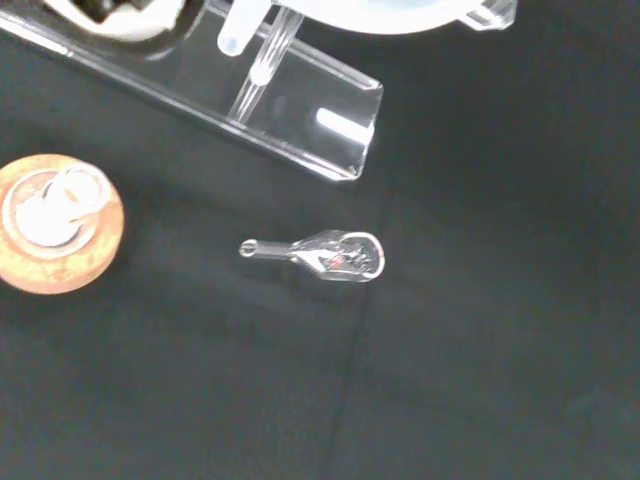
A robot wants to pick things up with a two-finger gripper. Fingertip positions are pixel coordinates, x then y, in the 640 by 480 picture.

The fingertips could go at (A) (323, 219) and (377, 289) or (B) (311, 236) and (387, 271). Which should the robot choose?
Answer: A

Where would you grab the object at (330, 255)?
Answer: [[297, 222], [371, 300]]

